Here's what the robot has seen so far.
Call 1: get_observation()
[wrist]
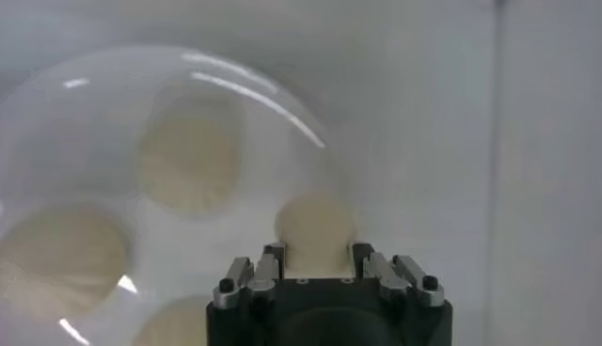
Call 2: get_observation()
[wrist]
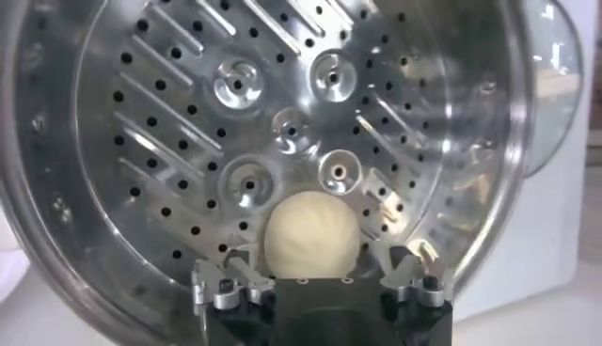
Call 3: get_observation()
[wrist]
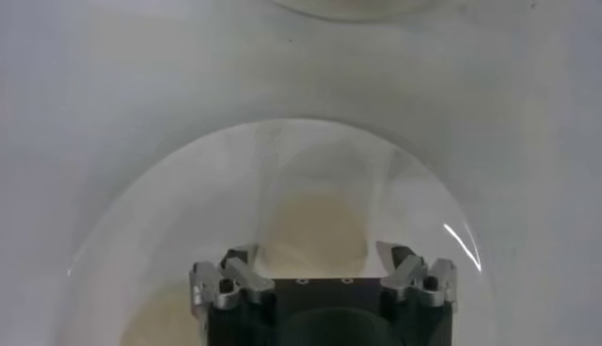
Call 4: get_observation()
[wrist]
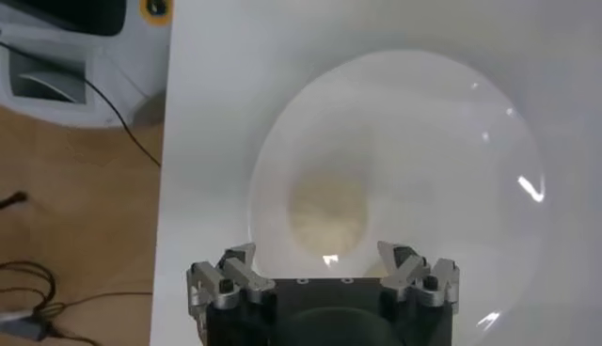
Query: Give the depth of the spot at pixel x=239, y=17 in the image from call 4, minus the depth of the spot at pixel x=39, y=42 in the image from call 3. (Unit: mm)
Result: 91 mm
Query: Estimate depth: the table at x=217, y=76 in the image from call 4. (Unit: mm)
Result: ~297 mm
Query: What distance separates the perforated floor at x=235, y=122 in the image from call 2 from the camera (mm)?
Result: ~244 mm
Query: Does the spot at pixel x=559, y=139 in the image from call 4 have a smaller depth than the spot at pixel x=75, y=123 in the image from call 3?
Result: No
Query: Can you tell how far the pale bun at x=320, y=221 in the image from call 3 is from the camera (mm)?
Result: ~232 mm
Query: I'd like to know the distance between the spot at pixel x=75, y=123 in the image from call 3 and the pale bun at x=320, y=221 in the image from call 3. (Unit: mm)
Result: ~183 mm
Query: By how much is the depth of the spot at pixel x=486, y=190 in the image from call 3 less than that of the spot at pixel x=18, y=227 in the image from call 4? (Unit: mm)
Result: 696 mm
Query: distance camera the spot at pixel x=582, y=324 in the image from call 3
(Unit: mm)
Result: ~283 mm
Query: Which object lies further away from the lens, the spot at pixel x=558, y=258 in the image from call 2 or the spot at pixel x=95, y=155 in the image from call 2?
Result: The spot at pixel x=558, y=258 in the image from call 2
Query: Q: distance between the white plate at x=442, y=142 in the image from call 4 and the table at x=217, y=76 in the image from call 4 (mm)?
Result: ~236 mm
